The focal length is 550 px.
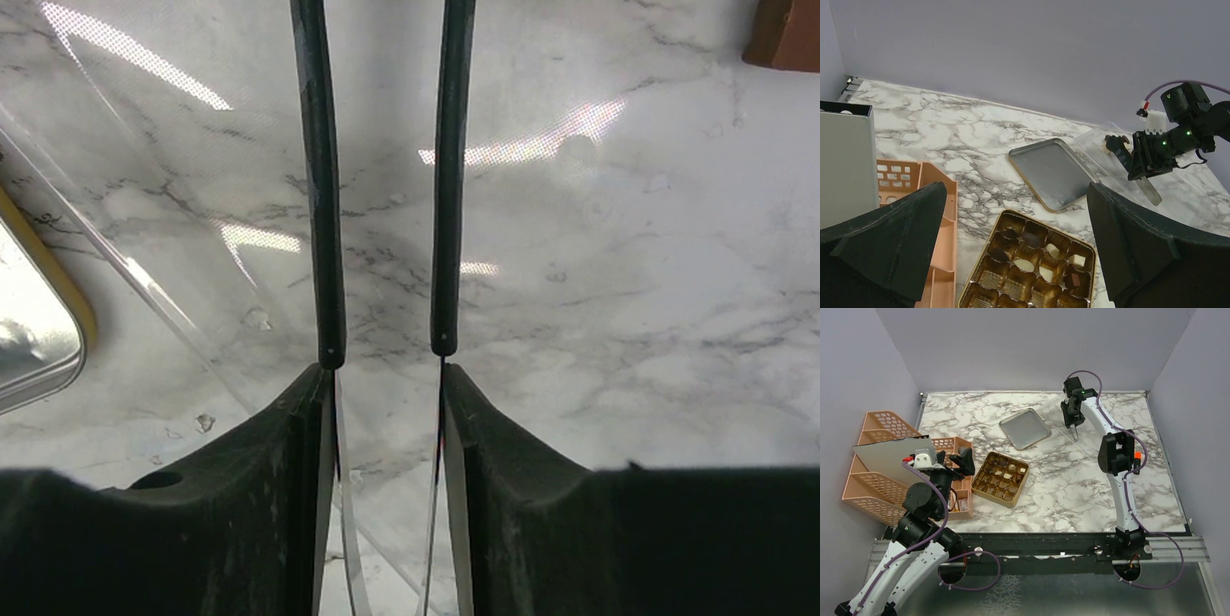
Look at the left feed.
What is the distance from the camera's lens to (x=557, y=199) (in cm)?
16.5

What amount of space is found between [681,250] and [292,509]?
14.6cm

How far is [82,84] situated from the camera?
14.2 centimetres

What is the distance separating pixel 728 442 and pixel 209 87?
22.2 centimetres

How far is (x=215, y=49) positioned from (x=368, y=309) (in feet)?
0.280

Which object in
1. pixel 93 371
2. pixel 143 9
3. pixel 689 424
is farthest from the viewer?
pixel 689 424

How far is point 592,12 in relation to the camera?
5.62 inches

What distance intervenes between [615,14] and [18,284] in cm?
18.8

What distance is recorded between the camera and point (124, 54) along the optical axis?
0.139m

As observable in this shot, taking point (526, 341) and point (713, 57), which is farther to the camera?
point (526, 341)

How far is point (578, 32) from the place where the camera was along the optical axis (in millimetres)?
145

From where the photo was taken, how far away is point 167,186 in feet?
0.509

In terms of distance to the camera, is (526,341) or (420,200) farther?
(526,341)

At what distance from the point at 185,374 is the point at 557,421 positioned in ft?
0.434

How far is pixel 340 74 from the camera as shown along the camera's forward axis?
0.145 m

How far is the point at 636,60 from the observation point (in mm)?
149

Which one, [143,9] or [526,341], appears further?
[526,341]

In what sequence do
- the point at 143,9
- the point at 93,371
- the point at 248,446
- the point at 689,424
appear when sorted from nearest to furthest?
the point at 248,446
the point at 143,9
the point at 93,371
the point at 689,424

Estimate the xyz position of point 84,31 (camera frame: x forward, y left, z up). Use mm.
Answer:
(137, 83, 70)

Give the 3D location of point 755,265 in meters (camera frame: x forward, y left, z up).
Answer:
(0.179, -0.115, 0.014)

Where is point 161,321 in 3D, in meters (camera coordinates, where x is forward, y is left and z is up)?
(0.173, 0.079, -0.004)

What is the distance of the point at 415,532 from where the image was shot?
0.221m

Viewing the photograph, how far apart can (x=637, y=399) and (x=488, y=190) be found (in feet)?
0.324
